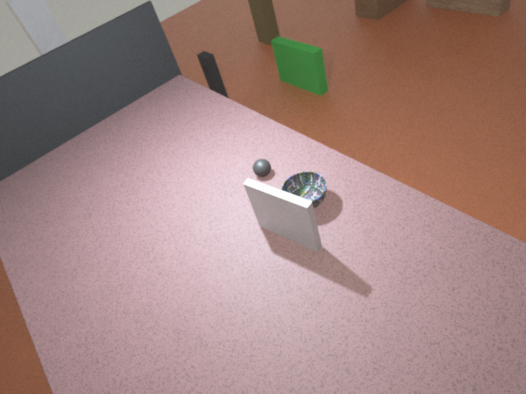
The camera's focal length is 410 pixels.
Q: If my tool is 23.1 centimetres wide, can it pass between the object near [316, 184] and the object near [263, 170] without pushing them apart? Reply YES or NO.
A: NO
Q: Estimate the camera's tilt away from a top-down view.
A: 47 degrees
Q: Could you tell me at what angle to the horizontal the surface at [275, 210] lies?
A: 90 degrees
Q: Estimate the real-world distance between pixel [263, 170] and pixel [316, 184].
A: 17.2 centimetres
